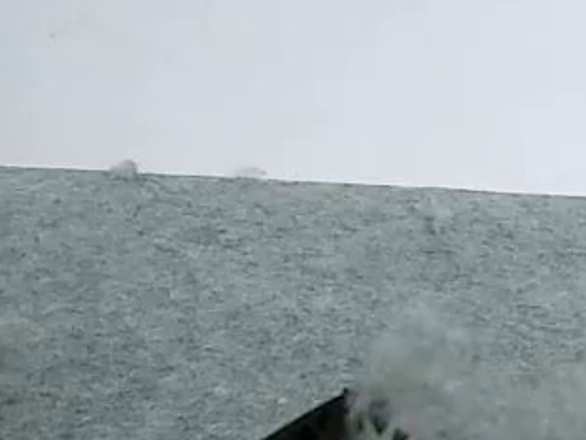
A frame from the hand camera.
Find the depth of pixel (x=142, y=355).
Roughly 0.316 m.
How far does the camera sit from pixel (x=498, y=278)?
Pixel (x=498, y=278) sits about 0.381 m away.
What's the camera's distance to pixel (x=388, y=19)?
0.417 m or so.
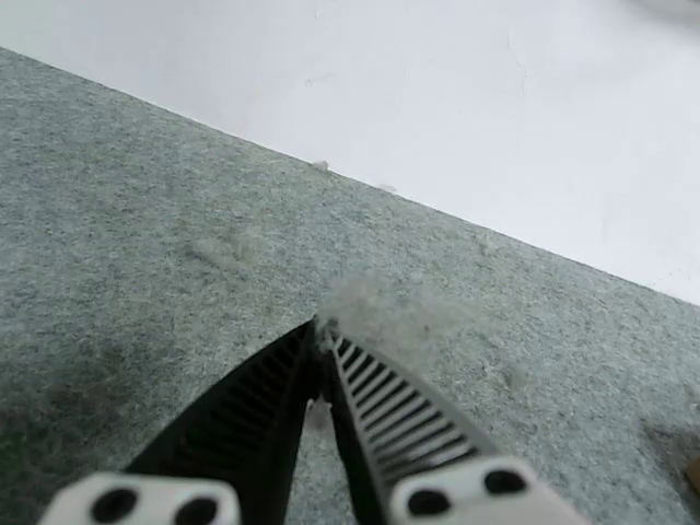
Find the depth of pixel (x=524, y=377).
Roughly 0.299 m.
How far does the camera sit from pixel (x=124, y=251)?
Pixel (x=124, y=251) sits about 0.270 m away.
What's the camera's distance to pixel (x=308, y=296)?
0.290 m or so.
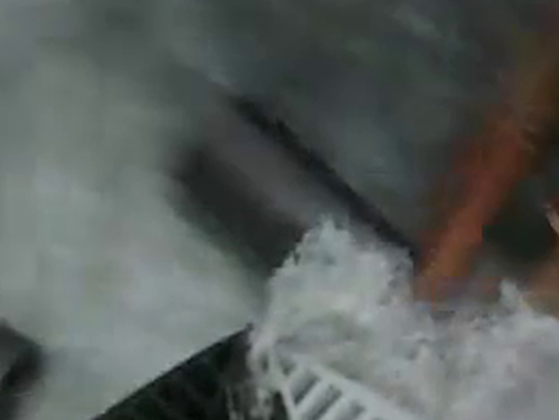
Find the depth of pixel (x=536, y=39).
Roughly 0.148 m.
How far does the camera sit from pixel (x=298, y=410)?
Pixel (x=298, y=410) sits about 0.114 m away.
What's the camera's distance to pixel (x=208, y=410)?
0.116 m or so.
